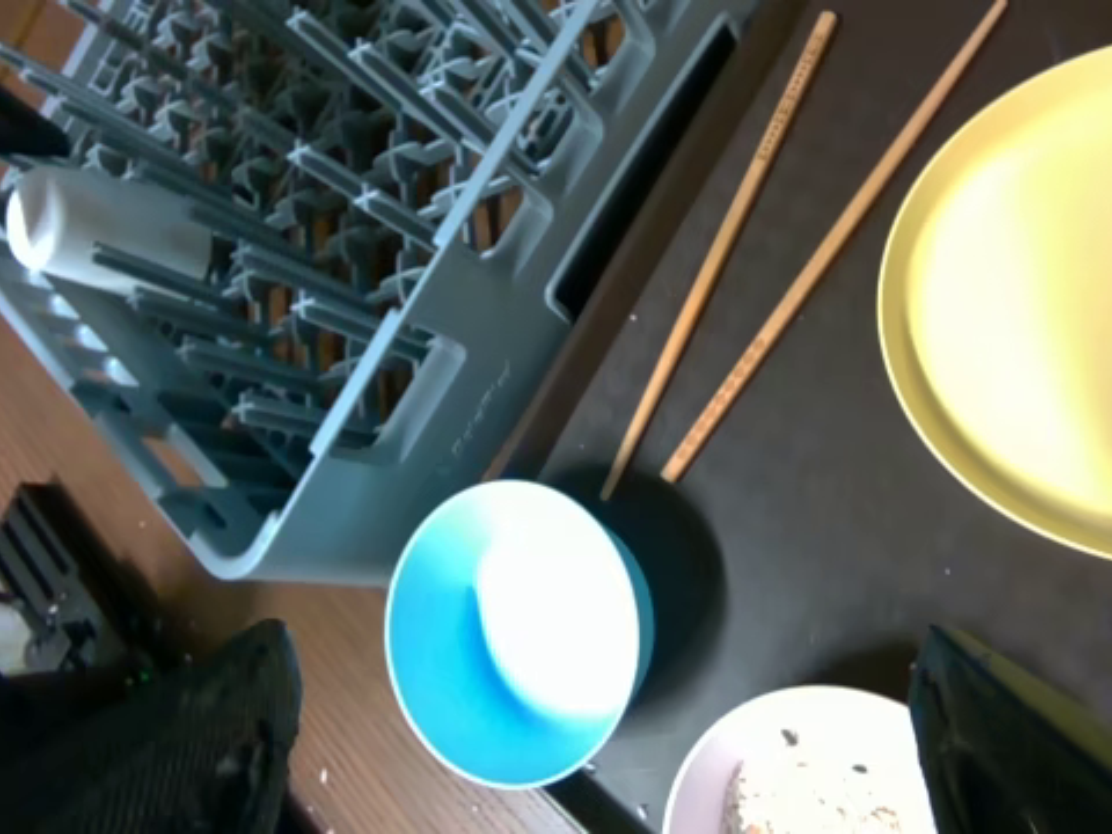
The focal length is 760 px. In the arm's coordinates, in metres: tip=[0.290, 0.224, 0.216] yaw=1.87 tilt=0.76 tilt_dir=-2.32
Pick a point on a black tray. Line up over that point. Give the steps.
Black tray: at (821, 545)
Where the gripper would land: (846, 615)
Gap right in the image ≈ -0.007 m
Gap up in the image ≈ 0.027 m
Image right, in the arm's axes = (cos(yaw), sin(yaw)) = (cos(1.87), sin(1.87)) = (-0.295, 0.956)
Image up, in the arm's axes = (-sin(yaw), cos(yaw)) = (-0.956, -0.295)
Move = gap right × image right + gap up × image up = -0.007 × (-0.295, 0.956) + 0.027 × (-0.956, -0.295) = (-0.024, -0.015) m
New position = tip + move = (0.290, 0.224) + (-0.024, -0.015) = (0.266, 0.209) m
Length of the move = √((-0.024)² + (-0.015)²) = 0.028 m
Lined up before moving (within 0.02 m)? 0.028 ≥ 0.02, so no
